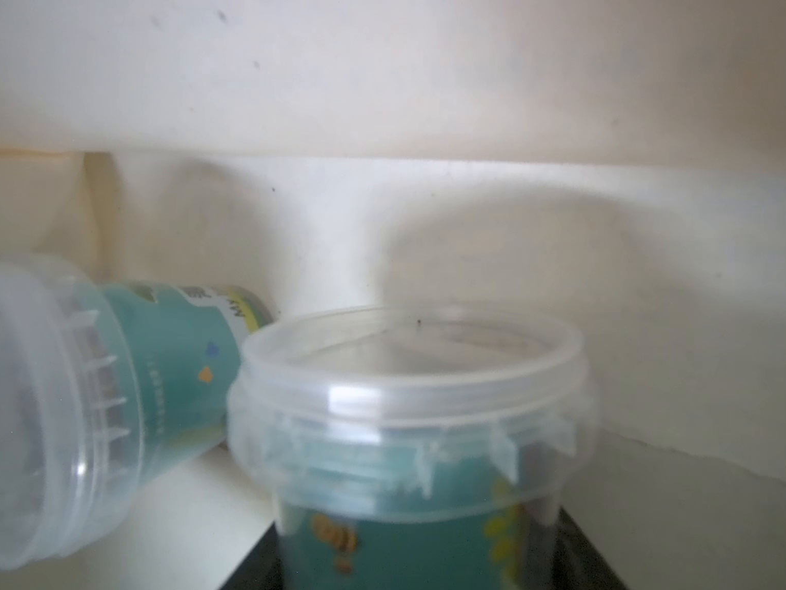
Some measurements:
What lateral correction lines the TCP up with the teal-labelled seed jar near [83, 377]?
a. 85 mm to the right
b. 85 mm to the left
b. 85 mm to the left

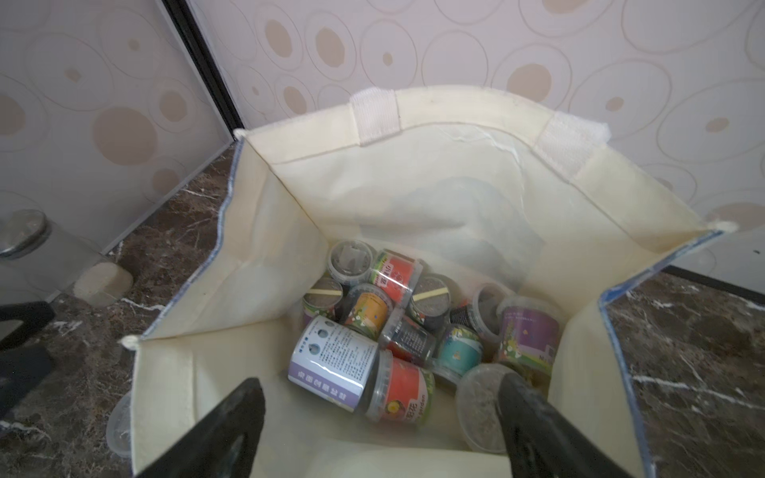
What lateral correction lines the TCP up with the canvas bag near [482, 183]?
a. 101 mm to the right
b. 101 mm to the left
a. 101 mm to the right

